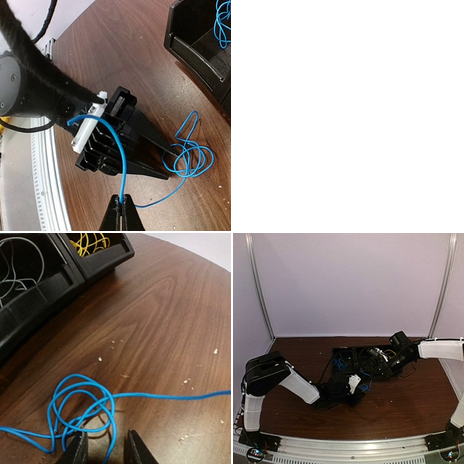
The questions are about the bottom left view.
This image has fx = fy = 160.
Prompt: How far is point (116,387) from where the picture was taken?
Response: Around 120 millimetres

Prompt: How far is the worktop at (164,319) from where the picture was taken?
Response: Around 172 millimetres

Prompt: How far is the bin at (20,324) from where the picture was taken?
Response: Around 101 millimetres

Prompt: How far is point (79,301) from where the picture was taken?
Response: Around 173 millimetres

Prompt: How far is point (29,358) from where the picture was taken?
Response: Around 123 millimetres

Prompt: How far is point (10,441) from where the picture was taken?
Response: Around 82 millimetres

